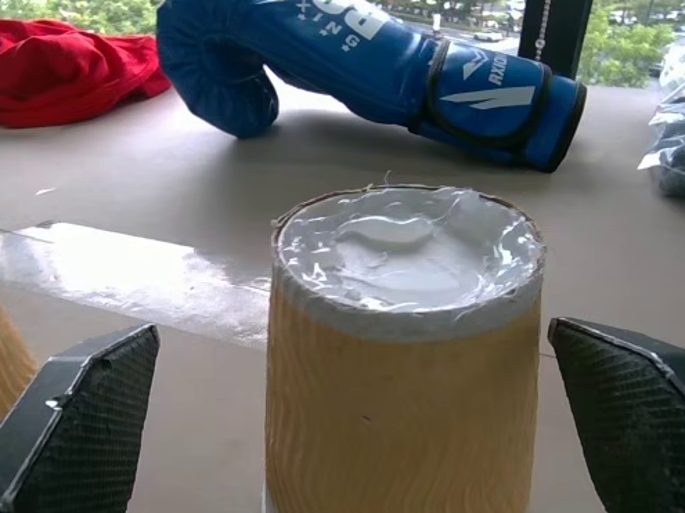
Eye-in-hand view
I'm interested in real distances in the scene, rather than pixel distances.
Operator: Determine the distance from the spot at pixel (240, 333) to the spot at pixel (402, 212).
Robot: approximately 10.6 centimeters
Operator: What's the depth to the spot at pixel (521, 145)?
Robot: approximately 32.6 centimeters
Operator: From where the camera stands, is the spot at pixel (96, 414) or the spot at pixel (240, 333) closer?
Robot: the spot at pixel (96, 414)
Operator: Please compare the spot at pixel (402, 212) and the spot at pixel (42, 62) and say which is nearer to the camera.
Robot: the spot at pixel (402, 212)
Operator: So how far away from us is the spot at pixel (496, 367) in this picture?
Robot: approximately 9.4 centimeters
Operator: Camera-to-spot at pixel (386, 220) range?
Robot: approximately 11.4 centimeters
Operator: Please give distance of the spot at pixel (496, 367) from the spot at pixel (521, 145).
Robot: approximately 25.8 centimeters
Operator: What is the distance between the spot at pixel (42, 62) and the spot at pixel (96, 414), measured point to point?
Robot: approximately 45.3 centimeters
